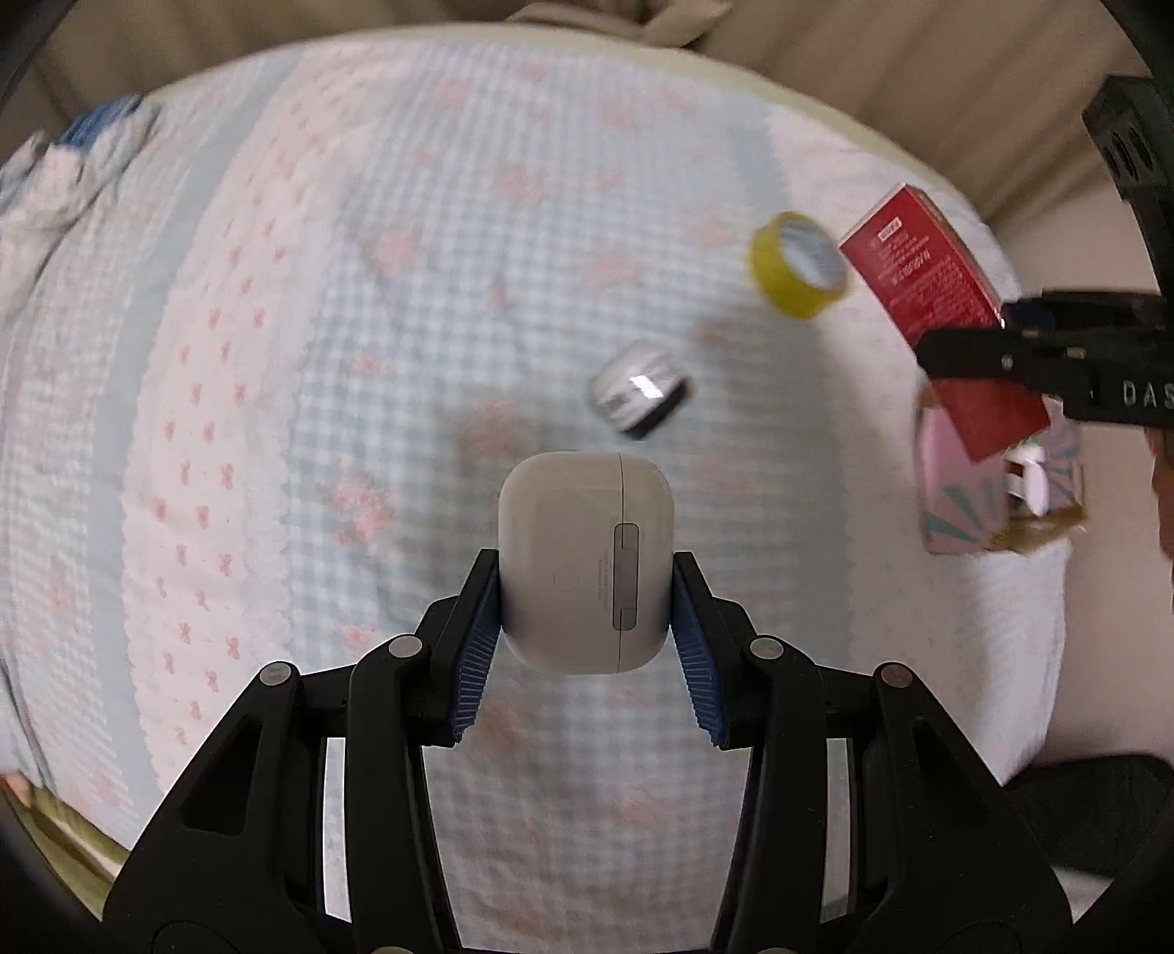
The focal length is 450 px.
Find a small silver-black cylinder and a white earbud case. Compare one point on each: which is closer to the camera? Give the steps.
Small silver-black cylinder: at (639, 393), depth ≈ 31.1 cm
White earbud case: at (585, 544), depth ≈ 10.3 cm
Compare the depths: 10.3 < 31.1
Answer: white earbud case
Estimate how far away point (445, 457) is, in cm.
29.8
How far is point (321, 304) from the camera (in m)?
0.300
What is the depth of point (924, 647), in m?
0.353
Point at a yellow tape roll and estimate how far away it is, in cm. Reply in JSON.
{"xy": [797, 266], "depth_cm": 35.5}
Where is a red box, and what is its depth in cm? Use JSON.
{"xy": [932, 279], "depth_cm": 13.5}
